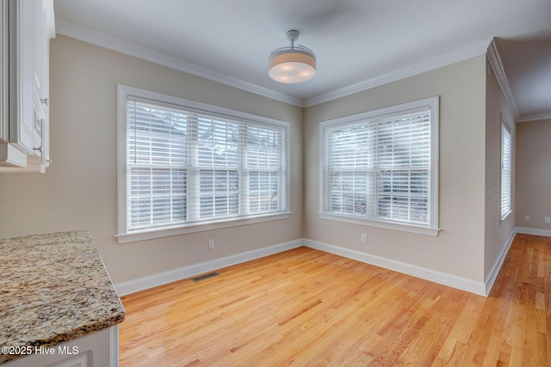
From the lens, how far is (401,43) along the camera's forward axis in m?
2.71

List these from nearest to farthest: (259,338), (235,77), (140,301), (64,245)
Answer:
1. (64,245)
2. (259,338)
3. (140,301)
4. (235,77)

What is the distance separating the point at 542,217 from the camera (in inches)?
218

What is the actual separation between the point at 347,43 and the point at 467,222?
95.8 inches

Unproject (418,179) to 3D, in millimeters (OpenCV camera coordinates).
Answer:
(1875, -56, 3256)

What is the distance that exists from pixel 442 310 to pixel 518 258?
2.78 m

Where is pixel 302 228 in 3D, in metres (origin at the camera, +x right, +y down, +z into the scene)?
(0.52, 0.86, 4.76)

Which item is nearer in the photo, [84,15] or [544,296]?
[84,15]

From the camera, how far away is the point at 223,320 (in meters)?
2.27

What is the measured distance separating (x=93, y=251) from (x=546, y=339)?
3422 millimetres

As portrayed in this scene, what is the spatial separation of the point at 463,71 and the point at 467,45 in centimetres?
27

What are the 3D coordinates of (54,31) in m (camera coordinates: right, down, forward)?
(-1.93, -1.33, 2.17)

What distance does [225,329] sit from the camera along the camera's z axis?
6.99ft

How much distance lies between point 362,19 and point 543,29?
1.79 m

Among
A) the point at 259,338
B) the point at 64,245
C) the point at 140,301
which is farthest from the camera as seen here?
the point at 140,301

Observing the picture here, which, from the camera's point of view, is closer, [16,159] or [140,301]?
[16,159]

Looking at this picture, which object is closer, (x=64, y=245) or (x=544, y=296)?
(x=64, y=245)

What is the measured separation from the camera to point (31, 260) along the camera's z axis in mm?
1330

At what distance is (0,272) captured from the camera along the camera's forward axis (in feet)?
3.81

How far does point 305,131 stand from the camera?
470cm

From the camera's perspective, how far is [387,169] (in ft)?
11.6

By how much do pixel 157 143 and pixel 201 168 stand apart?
61 centimetres

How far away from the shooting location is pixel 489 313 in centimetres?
238
